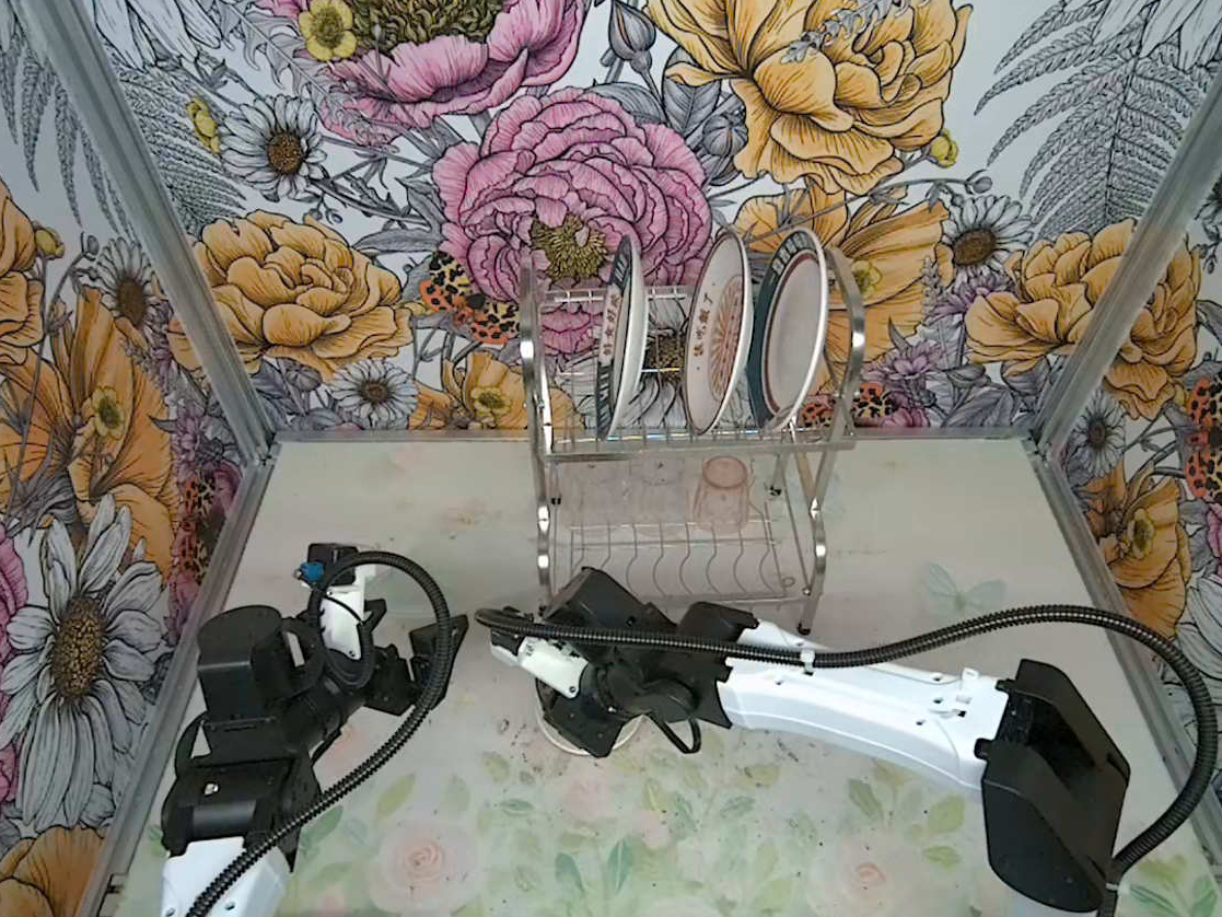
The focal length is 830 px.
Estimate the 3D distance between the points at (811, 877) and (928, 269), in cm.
75.3
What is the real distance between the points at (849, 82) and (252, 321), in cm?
81.5
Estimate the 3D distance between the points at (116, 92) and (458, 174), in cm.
36.6
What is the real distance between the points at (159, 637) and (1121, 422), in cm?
128.2
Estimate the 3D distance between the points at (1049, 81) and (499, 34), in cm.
59.5
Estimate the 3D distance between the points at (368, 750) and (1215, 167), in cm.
115.5
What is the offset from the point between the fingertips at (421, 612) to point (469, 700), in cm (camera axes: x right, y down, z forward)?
0.9, 12.7, 19.3
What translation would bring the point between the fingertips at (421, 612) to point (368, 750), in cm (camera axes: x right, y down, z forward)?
-9.5, 17.1, 14.7
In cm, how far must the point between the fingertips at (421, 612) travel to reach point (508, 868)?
28.6
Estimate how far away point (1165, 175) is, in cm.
98.4
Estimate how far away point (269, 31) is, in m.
0.863
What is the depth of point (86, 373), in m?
0.890
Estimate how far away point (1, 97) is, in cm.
77.0
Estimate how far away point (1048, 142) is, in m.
0.961
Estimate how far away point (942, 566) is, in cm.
109.8
